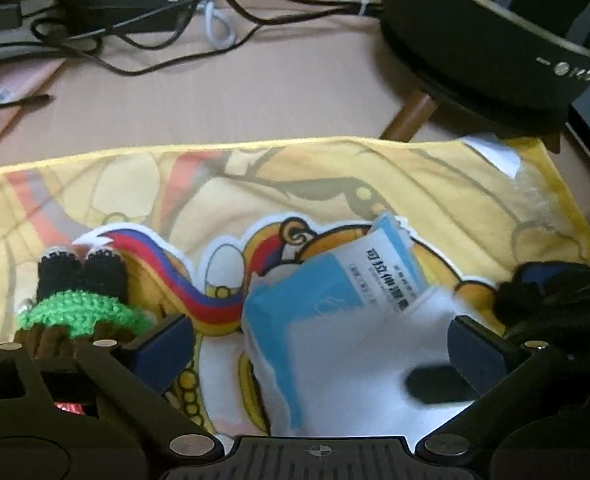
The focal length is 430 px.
deeper object, the point at <546, 194> vs the point at <44, 241>: The point at <546, 194>.
lens-to-point at <498, 237> distance: 31 centimetres.
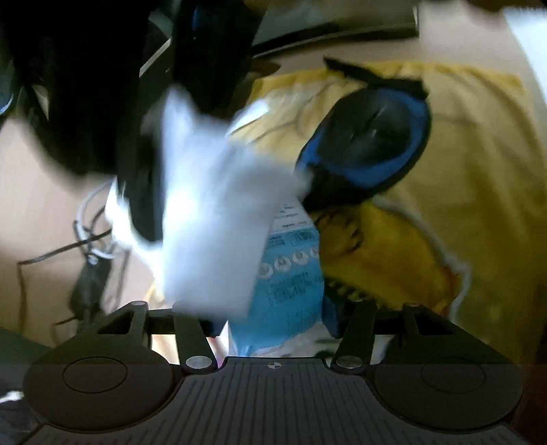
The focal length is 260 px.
deeper object, the point at <397, 203> vs the point at <470, 241>: The point at <397, 203>.
lens-to-point at <407, 234> distance: 15 centimetres.
